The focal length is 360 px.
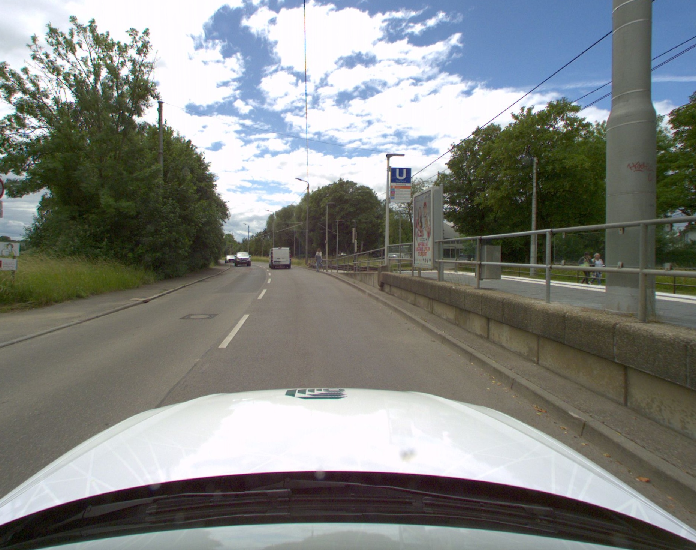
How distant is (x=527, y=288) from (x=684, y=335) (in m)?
3.50

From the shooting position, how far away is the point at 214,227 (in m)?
27.9

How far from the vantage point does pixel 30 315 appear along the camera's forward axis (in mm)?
8114

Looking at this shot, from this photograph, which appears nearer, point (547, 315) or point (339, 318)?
point (547, 315)

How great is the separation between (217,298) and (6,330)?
5.92m

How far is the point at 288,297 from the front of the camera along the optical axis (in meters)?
12.0

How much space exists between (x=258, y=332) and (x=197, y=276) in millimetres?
16990

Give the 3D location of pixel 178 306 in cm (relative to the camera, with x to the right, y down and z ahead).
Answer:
(-506, 91, 1038)

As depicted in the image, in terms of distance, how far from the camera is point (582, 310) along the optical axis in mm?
4089

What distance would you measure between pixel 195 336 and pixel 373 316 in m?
3.96

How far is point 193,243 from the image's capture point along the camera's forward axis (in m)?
24.0

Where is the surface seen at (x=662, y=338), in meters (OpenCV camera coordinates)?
(2.35, 0.46, 3.06)

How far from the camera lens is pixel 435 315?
7.99m

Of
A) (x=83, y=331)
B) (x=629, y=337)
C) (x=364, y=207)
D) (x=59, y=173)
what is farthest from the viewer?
(x=364, y=207)

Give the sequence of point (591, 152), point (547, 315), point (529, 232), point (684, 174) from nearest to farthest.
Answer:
1. point (547, 315)
2. point (529, 232)
3. point (684, 174)
4. point (591, 152)

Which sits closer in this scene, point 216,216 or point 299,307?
point 299,307

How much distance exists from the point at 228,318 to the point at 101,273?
22.9 ft

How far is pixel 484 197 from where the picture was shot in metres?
34.8

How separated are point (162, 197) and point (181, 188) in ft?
3.79

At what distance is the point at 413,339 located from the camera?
6.52m

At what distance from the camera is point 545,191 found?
30.1 meters

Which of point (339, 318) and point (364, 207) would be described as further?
point (364, 207)

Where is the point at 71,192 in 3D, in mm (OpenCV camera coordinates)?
(-15197, -4424, 18166)
